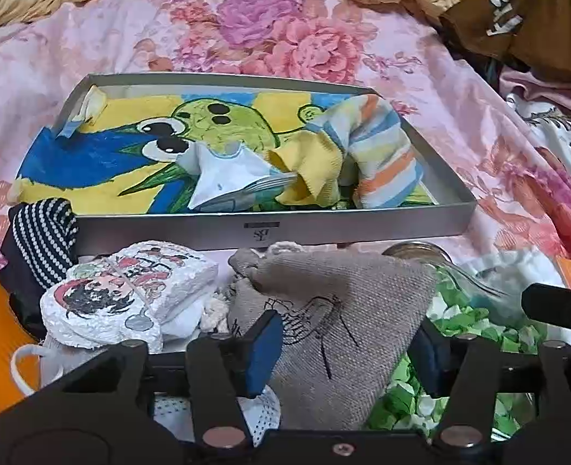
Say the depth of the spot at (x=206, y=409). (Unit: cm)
7.1 cm

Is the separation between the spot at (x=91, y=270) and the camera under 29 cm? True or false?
true

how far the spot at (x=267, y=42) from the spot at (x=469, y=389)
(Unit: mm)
529 mm

